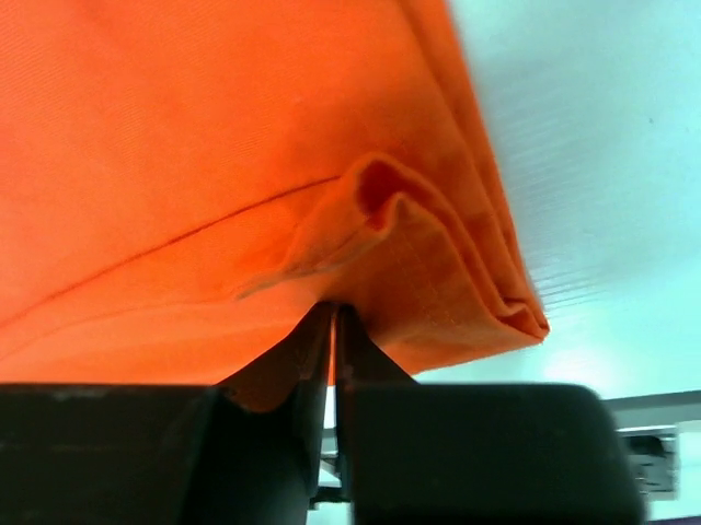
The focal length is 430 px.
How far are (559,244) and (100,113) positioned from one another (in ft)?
0.412

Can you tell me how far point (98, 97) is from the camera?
10.0 cm

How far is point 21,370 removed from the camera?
7.75 inches

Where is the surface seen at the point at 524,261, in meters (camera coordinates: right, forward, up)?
(0.052, 0.129, 0.002)

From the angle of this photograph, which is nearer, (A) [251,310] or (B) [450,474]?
(B) [450,474]

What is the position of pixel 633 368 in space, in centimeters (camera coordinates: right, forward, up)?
(11.4, 17.0, -4.0)

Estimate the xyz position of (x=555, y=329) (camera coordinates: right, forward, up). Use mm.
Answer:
(74, 154, -22)

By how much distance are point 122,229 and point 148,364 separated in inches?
3.17

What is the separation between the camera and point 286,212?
0.393 ft

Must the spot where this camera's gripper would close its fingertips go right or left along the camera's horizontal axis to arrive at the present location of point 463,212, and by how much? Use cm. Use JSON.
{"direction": "right", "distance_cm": 3.6}

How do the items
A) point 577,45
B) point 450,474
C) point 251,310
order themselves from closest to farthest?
point 450,474, point 577,45, point 251,310

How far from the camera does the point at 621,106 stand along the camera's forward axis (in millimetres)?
90

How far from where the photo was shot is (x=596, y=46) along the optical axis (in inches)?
3.22

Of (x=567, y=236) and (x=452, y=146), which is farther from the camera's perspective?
(x=567, y=236)

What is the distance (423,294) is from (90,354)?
15.2 centimetres

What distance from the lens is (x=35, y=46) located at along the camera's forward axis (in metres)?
0.091

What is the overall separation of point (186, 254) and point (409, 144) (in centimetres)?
7.9

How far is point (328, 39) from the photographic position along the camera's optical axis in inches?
3.34

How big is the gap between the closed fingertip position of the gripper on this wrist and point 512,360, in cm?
7.8

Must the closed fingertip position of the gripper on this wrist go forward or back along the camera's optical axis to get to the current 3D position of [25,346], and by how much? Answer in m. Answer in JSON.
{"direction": "forward", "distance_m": 0.034}

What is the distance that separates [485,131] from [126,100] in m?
0.083

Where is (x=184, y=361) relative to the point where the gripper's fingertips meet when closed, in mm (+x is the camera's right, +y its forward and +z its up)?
(-65, 33, -23)

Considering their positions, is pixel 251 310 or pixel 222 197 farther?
pixel 251 310

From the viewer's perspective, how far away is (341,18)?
81 mm

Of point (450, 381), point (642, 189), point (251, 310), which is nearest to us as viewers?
point (642, 189)

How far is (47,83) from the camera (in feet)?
0.320

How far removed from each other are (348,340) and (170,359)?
0.110 metres
